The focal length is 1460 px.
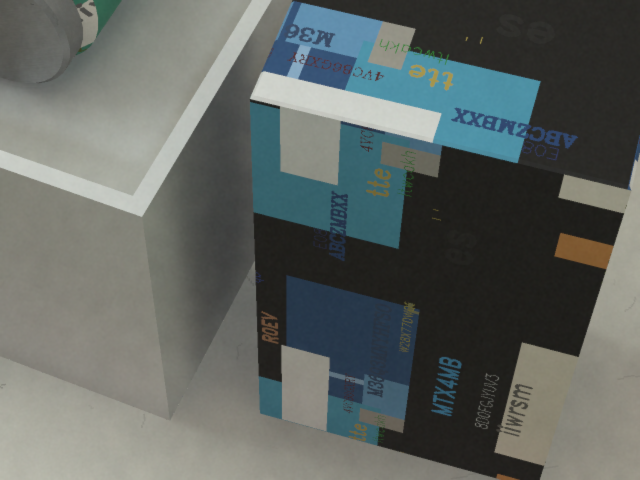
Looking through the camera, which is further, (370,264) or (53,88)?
(53,88)

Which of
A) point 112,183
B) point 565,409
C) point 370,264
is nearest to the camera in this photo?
point 370,264

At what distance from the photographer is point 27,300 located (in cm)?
47.9

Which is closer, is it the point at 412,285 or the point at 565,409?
the point at 412,285

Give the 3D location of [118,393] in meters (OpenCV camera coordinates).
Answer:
(-0.070, 0.053, 0.507)

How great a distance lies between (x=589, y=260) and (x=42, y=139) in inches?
10.51

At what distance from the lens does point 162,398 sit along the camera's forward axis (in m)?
0.50

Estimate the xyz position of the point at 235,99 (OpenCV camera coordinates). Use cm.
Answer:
(-2.7, -4.4, 45.8)

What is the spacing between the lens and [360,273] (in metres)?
0.42

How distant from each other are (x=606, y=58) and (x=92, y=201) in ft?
0.49

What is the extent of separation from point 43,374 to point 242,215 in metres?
0.09

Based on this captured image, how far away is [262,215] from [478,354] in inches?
3.15

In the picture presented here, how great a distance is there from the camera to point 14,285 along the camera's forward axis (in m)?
0.47

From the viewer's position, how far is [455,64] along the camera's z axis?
380 millimetres

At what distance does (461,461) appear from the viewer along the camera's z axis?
49.4 centimetres

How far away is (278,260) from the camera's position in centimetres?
42.9

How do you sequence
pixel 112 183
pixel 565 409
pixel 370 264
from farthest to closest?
1. pixel 112 183
2. pixel 565 409
3. pixel 370 264

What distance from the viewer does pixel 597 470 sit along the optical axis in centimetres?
50.0

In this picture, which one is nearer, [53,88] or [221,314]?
[221,314]

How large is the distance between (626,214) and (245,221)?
6.00 inches

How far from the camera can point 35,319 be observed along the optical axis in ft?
1.60

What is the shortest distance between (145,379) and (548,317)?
14.8 centimetres

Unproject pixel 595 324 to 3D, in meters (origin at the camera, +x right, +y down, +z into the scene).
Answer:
(0.101, 0.031, 0.534)
